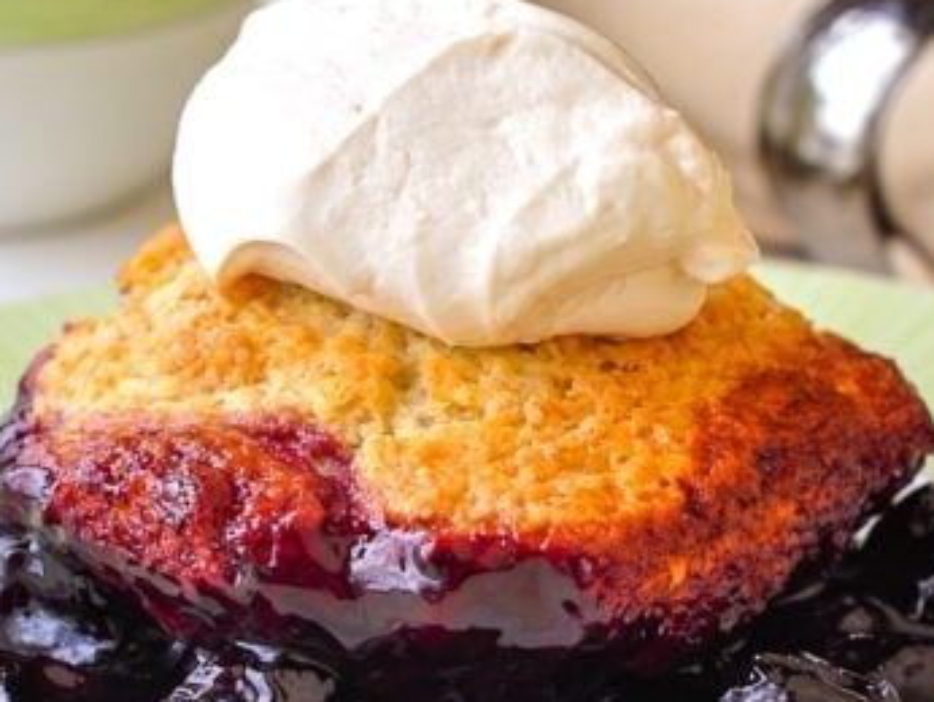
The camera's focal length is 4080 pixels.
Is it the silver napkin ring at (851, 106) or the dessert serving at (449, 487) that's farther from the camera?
the silver napkin ring

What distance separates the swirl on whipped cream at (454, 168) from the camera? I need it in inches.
17.6 inches

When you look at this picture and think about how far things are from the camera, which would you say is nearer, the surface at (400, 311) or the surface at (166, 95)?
the surface at (400, 311)

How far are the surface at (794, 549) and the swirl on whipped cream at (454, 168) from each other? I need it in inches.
2.2 inches

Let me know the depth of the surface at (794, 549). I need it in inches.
17.8 inches

